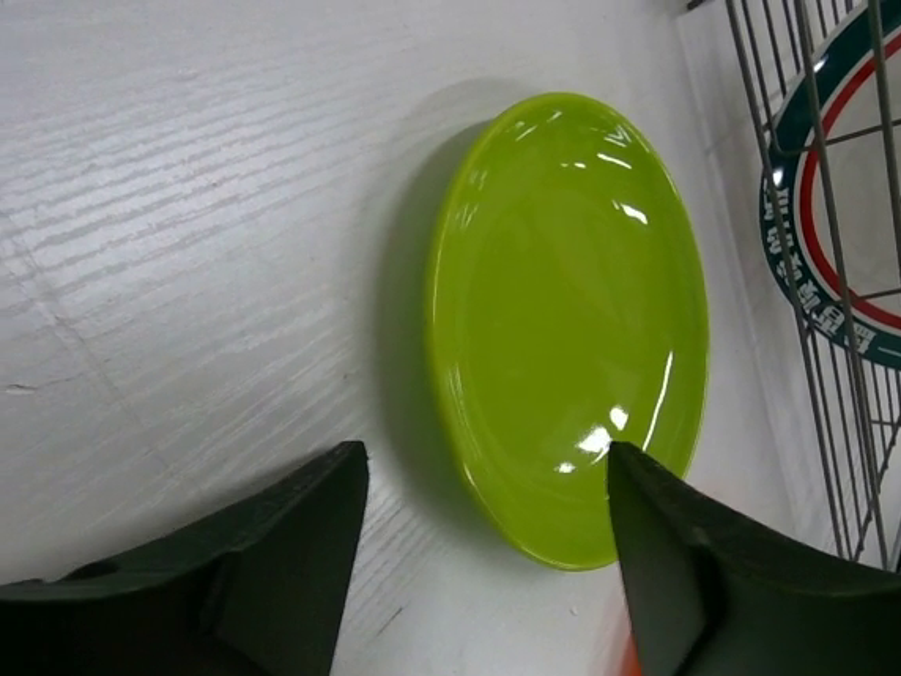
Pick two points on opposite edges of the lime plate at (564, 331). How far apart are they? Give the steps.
True span ≈ 14.4 cm
Edges: (567, 93), (567, 569)
Span in the image = 569 - 93 = 476 px
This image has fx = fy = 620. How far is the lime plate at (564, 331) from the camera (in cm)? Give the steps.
Distance from the camera = focal length · true span / span in the image = 620 · 14.4 / 476 = 18.8 cm
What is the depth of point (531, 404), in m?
0.196
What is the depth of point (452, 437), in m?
0.156
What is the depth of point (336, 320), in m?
0.148
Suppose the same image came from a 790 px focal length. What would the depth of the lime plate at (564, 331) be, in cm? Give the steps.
Distance from the camera = focal length · true span / span in the image = 790 · 14.4 / 476 = 23.9 cm
